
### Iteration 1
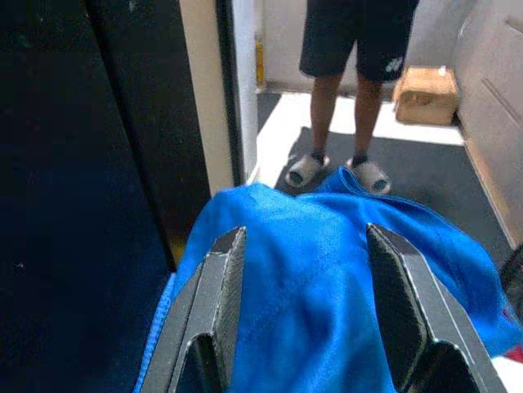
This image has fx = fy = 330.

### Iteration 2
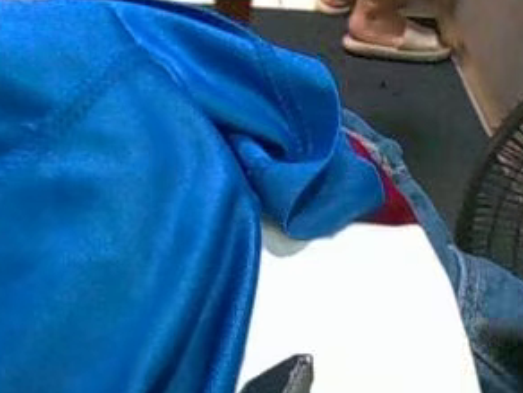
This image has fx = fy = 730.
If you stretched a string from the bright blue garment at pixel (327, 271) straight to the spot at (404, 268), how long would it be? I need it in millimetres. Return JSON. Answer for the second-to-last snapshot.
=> {"result_mm": 44}
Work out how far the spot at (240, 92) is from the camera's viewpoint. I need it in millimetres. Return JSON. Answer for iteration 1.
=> {"result_mm": 1004}
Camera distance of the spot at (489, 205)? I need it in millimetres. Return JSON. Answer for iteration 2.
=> {"result_mm": 588}
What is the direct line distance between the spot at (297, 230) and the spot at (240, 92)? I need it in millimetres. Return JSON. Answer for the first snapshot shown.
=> {"result_mm": 926}
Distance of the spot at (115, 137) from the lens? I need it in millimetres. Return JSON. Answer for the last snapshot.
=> {"result_mm": 184}
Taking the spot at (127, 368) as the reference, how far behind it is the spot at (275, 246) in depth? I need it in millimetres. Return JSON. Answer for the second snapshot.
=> {"result_mm": 63}
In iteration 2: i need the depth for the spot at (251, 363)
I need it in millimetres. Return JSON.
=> {"result_mm": 188}
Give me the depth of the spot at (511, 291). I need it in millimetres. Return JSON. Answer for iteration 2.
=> {"result_mm": 316}
